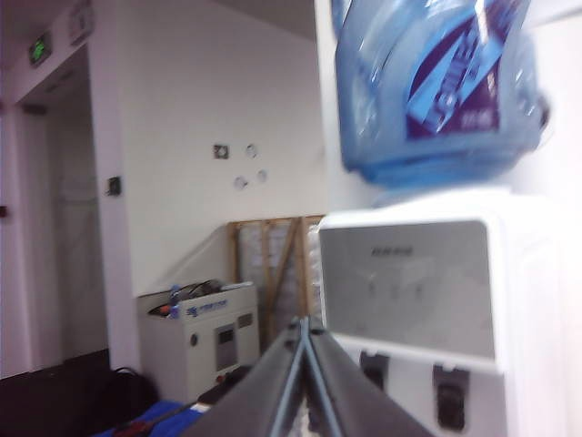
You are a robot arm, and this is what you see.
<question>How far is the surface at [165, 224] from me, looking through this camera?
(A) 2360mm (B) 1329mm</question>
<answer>(A) 2360mm</answer>
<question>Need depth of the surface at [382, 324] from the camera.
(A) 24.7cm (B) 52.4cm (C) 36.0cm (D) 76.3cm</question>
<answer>(B) 52.4cm</answer>
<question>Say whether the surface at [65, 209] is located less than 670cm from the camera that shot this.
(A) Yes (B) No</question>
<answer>(A) Yes</answer>
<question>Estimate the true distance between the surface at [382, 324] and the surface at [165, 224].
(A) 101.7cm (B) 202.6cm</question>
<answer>(B) 202.6cm</answer>
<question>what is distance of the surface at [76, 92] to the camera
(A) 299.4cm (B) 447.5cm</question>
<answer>(A) 299.4cm</answer>
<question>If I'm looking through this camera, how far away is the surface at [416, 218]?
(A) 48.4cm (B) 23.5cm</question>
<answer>(A) 48.4cm</answer>
